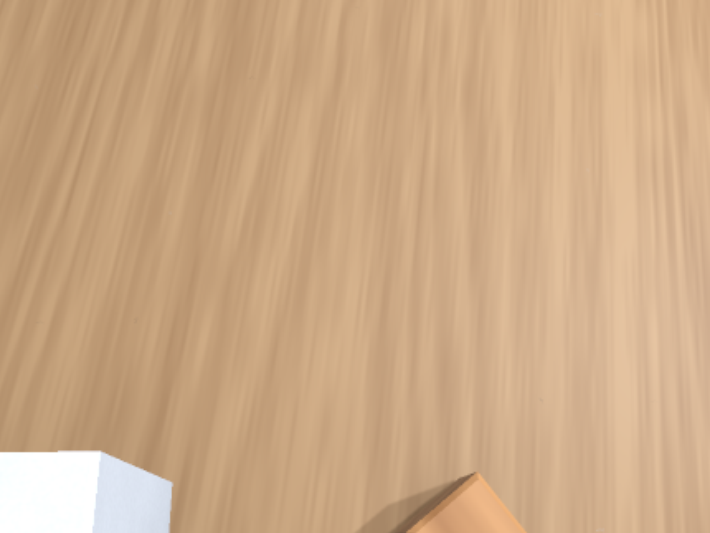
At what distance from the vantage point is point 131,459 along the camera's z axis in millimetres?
166

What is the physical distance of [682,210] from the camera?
0.670 ft

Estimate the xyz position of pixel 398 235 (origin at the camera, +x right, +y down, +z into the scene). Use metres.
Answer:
(0.012, -0.009, 0.194)

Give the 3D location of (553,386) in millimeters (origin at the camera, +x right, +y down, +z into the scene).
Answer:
(53, 32, 181)

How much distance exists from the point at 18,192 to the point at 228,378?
0.253 feet

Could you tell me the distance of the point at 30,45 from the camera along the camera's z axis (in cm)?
20.7

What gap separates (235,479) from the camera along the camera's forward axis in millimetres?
166

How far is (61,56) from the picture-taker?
0.677 ft

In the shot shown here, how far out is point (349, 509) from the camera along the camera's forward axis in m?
0.17

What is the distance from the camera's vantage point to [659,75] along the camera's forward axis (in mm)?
222

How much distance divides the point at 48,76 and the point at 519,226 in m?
0.14

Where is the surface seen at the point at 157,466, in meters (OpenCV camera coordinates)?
(-0.048, 0.049, 0.166)

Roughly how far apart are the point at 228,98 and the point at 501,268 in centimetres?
9.3

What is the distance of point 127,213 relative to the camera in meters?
0.19

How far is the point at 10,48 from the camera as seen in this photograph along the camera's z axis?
0.21 meters
